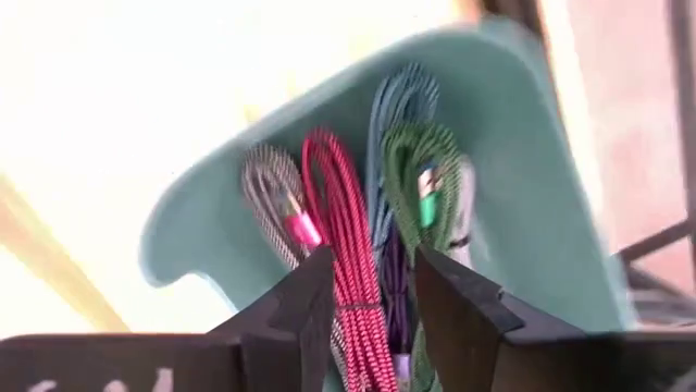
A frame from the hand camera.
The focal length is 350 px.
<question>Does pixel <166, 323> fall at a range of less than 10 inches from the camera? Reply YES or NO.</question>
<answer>YES.</answer>
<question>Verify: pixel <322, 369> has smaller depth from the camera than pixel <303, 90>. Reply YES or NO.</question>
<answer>YES.</answer>
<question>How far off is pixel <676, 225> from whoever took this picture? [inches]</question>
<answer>50 inches.</answer>
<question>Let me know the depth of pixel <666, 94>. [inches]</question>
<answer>44 inches.</answer>
